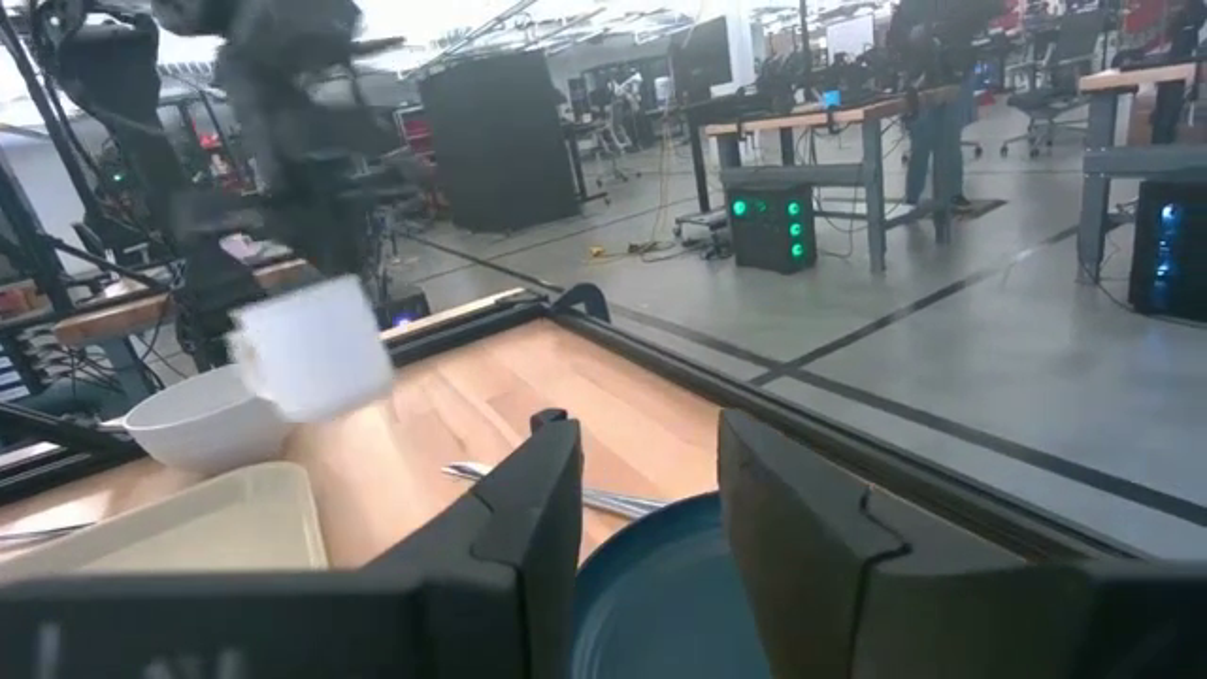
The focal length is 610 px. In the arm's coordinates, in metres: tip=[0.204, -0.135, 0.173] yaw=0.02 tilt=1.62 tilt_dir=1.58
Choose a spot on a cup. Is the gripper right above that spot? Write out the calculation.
Cup: pixel (312, 344)
Spot straight below the gripper: below the image
Error right in the image ≈ -0.216 m
Error up in the image ≈ 0.293 m
Image right, in the arm's axes = (cos(yaw), sin(yaw)) = (cos(0.02), sin(0.02)) = (1.000, 0.020)
Image up, in the arm's axes = (-sin(yaw), cos(yaw)) = (-0.020, 1.000)
Move = error right * image right + error up * image up = -0.216 * (1.000, 0.020) + 0.293 * (-0.020, 1.000) = (-0.222, 0.289) m
Target = tip + move = (0.204, -0.135) + (-0.222, 0.289) = (-0.018, 0.154) m
Distance to move = sqrt((-0.222)^2 + 0.289^2) = 0.364 m
Lined up (within 0.02 m)? 0.364 >= 0.02, so no
